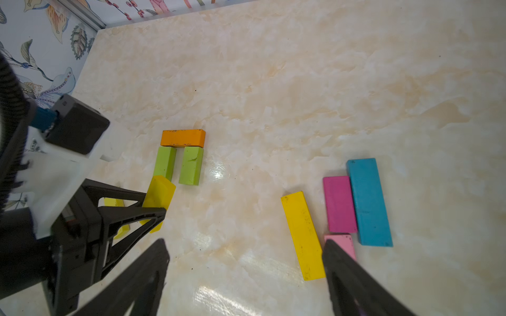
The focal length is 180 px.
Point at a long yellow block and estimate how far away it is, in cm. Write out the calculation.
Location: (308, 247)
Endpoints: (293, 240), (316, 233)
Apparent span = sqrt((316 - 293)**2 + (240 - 233)**2) = 24 px
Actual span ~ 2.9 cm
Depth = focal length * actual span / apparent span = 180 * 2.9 / 24 = 21.8 cm
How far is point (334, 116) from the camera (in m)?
0.257
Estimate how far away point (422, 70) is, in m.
0.235
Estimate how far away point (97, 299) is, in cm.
6.1
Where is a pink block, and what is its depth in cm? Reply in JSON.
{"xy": [341, 218], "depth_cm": 20.9}
